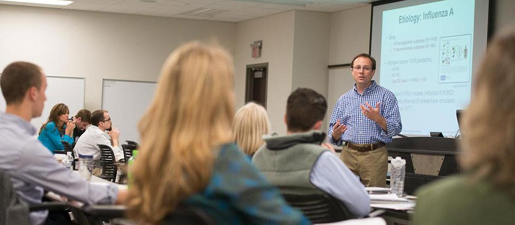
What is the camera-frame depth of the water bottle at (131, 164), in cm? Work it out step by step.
Edges: (136, 149), (128, 183)
Real size across the line of sight ≈ 17.8 cm
Apparent size = √((136 - 128)² + (183 - 149)²) = 35 px
Focal length ≈ 640 px
Distance from the camera = focal length · real size / apparent size = 640 · 17.8 / 35 = 325.5 cm
